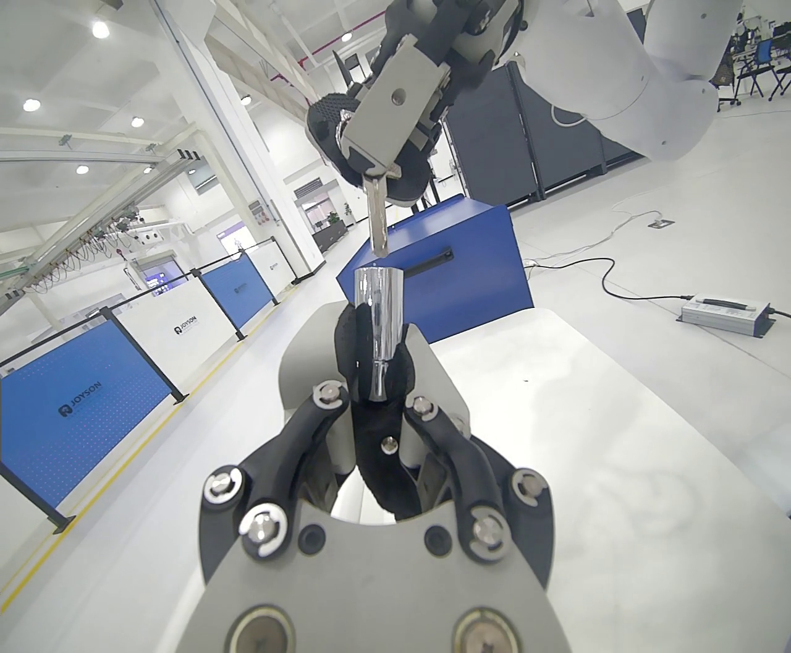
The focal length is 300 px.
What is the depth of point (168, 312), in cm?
335.6
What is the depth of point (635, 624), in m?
0.184
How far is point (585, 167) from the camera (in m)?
3.512
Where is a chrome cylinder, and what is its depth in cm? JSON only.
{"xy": [377, 286], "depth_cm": 11.9}
